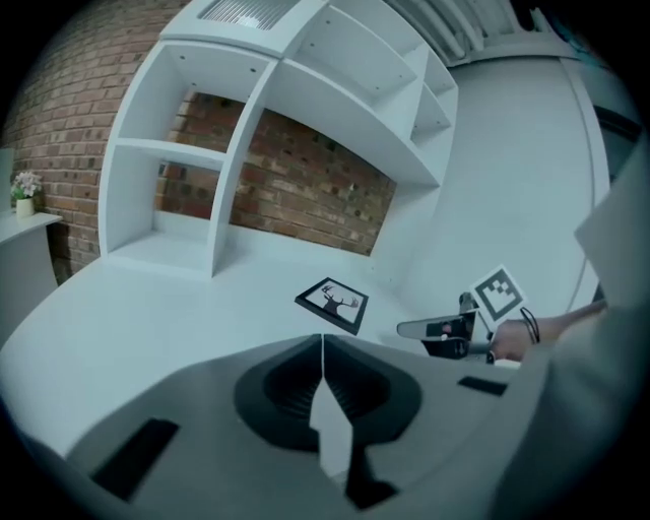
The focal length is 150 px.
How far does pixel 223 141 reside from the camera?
413mm

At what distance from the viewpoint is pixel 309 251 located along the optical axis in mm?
640

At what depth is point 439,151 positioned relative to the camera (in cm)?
51.1

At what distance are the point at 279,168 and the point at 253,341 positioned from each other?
1.955 feet

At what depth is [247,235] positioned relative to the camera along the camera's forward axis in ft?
1.67

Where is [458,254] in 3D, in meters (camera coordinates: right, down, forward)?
(0.625, -0.026, 0.573)

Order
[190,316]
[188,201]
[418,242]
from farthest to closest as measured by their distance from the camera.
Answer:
[418,242] → [188,201] → [190,316]

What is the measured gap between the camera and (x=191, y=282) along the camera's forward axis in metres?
0.26

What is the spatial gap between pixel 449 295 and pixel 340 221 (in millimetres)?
635

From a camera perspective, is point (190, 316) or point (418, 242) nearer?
point (190, 316)

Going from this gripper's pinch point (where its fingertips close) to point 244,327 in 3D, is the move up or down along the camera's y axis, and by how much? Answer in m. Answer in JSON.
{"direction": "down", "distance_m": 0.055}

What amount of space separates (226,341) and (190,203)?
54.5 centimetres

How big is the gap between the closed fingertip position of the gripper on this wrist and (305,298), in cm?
25.2

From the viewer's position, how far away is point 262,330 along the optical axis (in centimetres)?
23.0

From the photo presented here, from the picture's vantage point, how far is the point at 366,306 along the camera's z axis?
1.379 feet

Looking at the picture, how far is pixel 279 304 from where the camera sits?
1.027 feet

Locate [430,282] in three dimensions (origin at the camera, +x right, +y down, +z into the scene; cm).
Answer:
(51.3, 10.9, 64.5)

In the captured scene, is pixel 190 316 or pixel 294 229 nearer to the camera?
pixel 190 316

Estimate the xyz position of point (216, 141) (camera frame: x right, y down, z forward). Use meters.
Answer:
(-0.380, -0.425, 0.401)

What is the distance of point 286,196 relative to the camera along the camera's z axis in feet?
1.97

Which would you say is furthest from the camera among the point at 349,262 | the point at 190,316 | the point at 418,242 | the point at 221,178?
the point at 349,262

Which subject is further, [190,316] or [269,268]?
[269,268]

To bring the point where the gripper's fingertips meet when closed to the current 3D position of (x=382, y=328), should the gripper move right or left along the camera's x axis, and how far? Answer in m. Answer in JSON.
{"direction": "right", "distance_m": 0.141}

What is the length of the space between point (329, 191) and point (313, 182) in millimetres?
89

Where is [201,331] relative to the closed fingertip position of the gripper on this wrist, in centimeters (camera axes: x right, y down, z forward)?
(-18.4, 5.0, 6.6)

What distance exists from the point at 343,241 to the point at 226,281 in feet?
2.04
